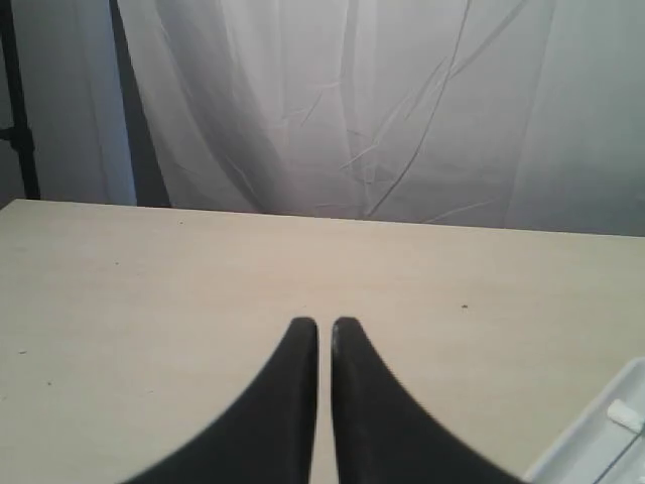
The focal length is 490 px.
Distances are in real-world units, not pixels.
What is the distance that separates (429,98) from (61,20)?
664 millimetres

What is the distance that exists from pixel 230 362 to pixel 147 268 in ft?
0.639

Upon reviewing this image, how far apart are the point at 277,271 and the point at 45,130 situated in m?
0.681

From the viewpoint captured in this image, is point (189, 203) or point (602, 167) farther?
point (189, 203)

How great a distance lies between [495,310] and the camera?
1.843ft

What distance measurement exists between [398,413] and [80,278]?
571mm

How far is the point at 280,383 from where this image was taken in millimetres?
85

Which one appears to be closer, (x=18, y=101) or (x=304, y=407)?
(x=304, y=407)

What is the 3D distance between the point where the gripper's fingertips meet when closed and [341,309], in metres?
0.431

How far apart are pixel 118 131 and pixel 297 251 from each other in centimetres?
55.8

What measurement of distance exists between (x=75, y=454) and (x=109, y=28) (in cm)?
76.0

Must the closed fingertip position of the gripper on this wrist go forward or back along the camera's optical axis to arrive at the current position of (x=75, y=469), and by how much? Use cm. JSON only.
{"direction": "forward", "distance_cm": 24.1}

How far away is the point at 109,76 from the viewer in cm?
94.0

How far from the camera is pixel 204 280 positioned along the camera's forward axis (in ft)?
1.900

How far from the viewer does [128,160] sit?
1030 millimetres

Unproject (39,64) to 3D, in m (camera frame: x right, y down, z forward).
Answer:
(-0.521, -0.288, 0.930)

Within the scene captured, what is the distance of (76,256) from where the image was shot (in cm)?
60.9

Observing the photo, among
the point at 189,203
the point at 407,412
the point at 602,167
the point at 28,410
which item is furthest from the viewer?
the point at 189,203

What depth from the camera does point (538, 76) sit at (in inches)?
30.28

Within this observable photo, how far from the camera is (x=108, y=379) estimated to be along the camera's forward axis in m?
0.438

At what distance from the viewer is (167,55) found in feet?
2.874

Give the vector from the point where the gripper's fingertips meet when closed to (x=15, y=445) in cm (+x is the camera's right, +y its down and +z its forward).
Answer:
(-23.1, 13.7, 25.5)

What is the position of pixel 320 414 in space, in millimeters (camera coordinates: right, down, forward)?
(0, 163, 416)

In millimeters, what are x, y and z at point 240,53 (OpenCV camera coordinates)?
(-132, -271, 815)

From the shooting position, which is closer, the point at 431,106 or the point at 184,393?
the point at 184,393

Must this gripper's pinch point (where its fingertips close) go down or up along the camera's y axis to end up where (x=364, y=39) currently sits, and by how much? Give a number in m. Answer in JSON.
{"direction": "up", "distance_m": 0.305}

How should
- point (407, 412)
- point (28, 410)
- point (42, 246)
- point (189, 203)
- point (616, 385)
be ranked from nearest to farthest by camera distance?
point (407, 412) → point (28, 410) → point (616, 385) → point (42, 246) → point (189, 203)
